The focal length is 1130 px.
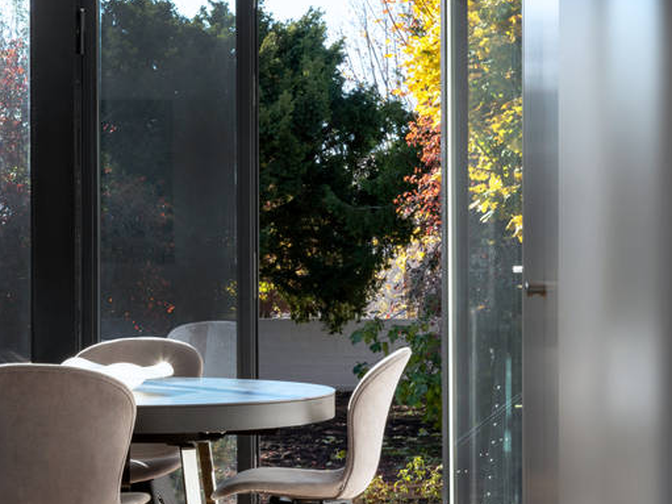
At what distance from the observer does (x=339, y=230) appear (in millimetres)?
6244

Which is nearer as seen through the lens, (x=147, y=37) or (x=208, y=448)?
(x=208, y=448)

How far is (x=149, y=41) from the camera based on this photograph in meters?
5.24

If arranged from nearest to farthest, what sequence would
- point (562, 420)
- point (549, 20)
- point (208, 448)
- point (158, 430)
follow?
point (562, 420)
point (549, 20)
point (158, 430)
point (208, 448)

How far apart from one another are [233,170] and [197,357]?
107 centimetres

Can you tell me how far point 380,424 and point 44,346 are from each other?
2.16m

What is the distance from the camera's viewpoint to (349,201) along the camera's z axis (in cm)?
629

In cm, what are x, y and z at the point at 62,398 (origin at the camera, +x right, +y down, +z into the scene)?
(-71, 38, 289)

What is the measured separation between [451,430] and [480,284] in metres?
0.67

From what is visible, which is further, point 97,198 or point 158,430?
point 97,198

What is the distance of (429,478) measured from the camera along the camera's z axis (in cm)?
584

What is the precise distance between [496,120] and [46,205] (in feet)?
6.79

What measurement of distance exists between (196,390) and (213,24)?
2.15 meters

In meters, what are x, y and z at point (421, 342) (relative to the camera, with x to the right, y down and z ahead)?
(0.42, 0.45, 5.55)

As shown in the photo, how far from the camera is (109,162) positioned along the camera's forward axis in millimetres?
5221

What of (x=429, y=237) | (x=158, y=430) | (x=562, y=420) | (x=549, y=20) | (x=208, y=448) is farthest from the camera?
(x=429, y=237)

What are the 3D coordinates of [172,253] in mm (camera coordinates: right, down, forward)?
(-748, 7, 5164)

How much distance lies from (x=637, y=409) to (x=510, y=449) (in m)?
4.29

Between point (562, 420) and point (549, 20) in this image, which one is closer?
point (562, 420)

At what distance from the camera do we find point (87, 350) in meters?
4.34

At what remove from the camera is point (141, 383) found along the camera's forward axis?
3.94m

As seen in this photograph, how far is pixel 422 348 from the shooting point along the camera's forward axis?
5.54 m

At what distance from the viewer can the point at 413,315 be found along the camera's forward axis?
20.3 ft
